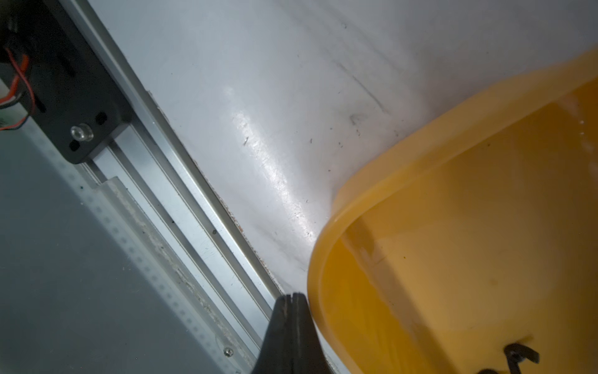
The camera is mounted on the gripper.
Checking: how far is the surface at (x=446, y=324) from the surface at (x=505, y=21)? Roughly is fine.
~0.18 meters
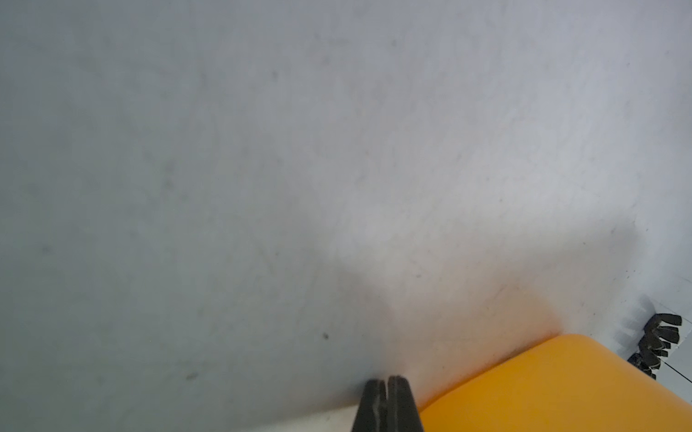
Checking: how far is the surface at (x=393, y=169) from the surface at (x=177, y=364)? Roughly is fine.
~0.05 meters
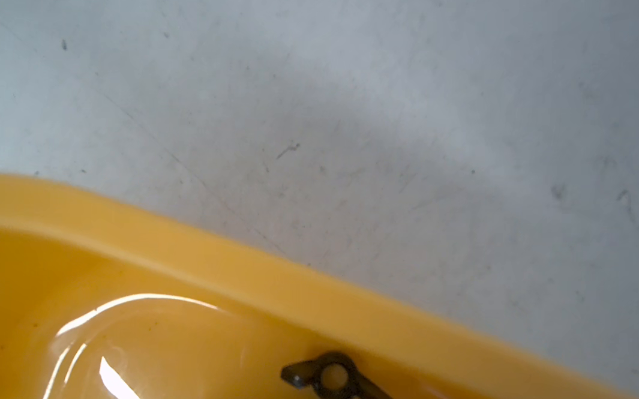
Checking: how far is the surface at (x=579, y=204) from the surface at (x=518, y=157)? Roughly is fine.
~0.02 meters
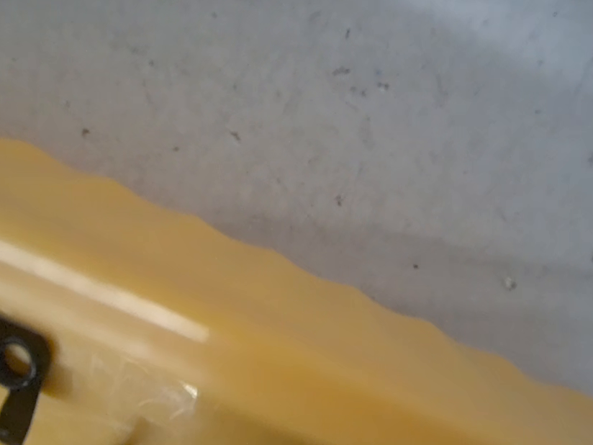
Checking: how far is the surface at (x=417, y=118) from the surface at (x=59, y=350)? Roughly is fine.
~0.08 meters
